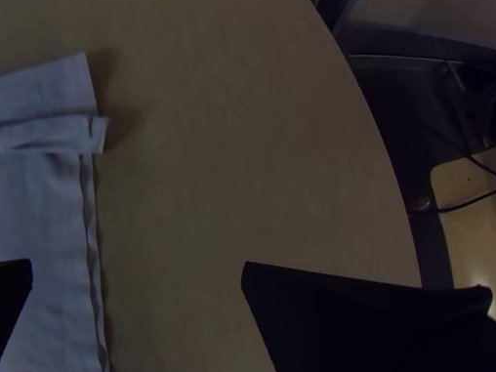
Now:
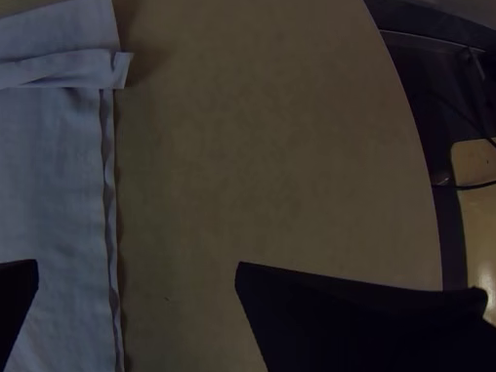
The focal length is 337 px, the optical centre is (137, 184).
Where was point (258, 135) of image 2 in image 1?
[233, 189]
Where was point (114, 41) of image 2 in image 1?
[91, 105]
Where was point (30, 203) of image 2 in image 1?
hidden
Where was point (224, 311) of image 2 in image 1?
[208, 359]
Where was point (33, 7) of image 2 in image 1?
[13, 69]
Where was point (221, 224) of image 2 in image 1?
[201, 278]
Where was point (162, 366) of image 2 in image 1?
out of view
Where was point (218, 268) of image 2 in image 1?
[200, 319]
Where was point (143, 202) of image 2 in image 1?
[125, 262]
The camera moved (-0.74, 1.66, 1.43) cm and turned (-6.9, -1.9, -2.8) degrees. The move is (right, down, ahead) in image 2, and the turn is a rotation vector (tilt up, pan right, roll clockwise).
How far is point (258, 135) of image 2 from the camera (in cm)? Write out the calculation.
Same point in image 1: (233, 189)
Lens distortion: too large to triangulate
Depth ≈ 27.1 cm
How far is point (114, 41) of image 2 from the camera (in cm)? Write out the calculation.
Same point in image 1: (91, 105)
Lens distortion: too large to triangulate
Depth ≈ 29.0 cm
